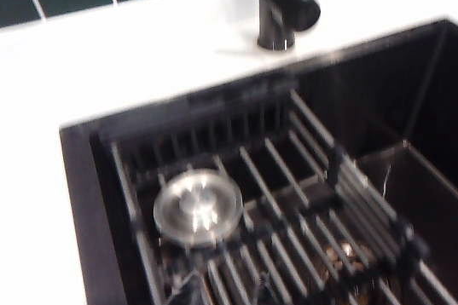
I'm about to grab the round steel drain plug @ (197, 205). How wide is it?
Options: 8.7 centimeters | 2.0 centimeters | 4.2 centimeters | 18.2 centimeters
8.7 centimeters

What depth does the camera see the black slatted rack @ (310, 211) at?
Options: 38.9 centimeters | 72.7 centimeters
38.9 centimeters

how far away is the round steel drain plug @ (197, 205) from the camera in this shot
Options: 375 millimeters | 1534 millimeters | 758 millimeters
375 millimeters

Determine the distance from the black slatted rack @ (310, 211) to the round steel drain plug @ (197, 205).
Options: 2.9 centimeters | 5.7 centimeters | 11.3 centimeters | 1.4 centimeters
11.3 centimeters

